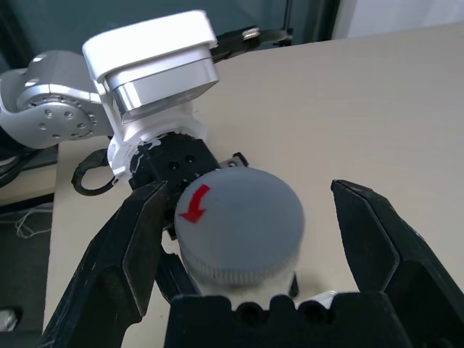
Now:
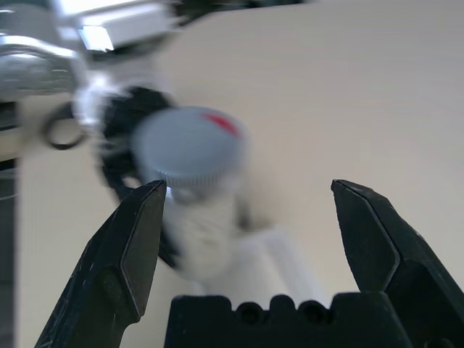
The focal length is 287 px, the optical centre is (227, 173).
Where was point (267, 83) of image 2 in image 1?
[303, 118]
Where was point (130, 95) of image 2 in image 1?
[158, 142]
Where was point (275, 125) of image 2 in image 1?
[315, 162]
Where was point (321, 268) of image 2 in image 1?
hidden
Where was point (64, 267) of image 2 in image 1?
hidden
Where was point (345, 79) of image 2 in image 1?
[388, 111]
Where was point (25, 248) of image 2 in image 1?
[49, 298]
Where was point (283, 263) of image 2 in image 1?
hidden
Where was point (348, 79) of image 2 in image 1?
[391, 111]
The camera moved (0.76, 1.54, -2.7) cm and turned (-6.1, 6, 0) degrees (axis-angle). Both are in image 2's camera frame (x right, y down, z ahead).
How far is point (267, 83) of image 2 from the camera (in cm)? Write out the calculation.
Same point in image 1: (303, 118)
Lens distortion: small
With the camera's turn undone = (303, 118) rotated by (6.1, -6, 0) degrees = (273, 87)
Disparity in x = 273 − 267 = 6 px, too small to triangulate
Estimated depth ≈ 54.2 cm
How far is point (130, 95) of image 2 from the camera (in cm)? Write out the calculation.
Same point in image 1: (158, 142)
Lens distortion: small
With the camera's turn undone = (158, 142) rotated by (6.1, -6, 0) degrees = (124, 109)
Disparity in y = 109 − 95 = 14 px
Pixels from centre = 109 − 173 = -64 px
Depth = (focal length × move down − pixels from centre × move ahead) / disparity = (287 × 1.54 − (-64) × (-2.7)) / 14 = (441.98 − 172.8) / 14 = 269.18 / 14 = 19.2 cm
